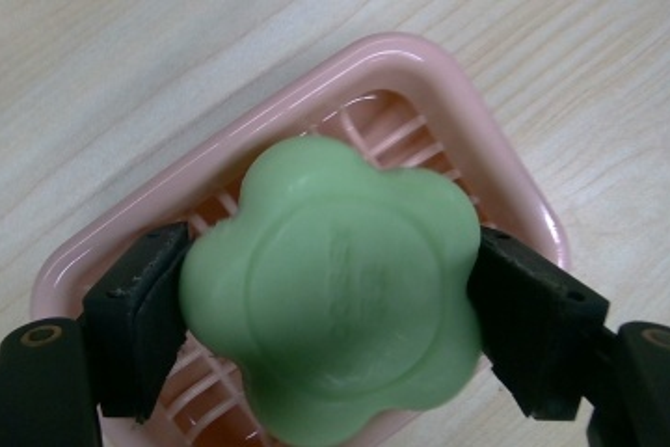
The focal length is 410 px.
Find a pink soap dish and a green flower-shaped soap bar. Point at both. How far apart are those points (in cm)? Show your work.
Pink soap dish: pixel (389, 97), depth ≈ 11.7 cm
Green flower-shaped soap bar: pixel (322, 298), depth ≈ 7.1 cm
Difference across the image ≈ 5.5 cm
Depth difference = 11.7 − 7.1 = 4.6 cm
Straight-line distance = √(difference across the image² + depth difference²) = √(5.5² + 4.6²) = 7.2 cm
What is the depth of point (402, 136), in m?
0.12
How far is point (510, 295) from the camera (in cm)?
7.6
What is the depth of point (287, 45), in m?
0.13
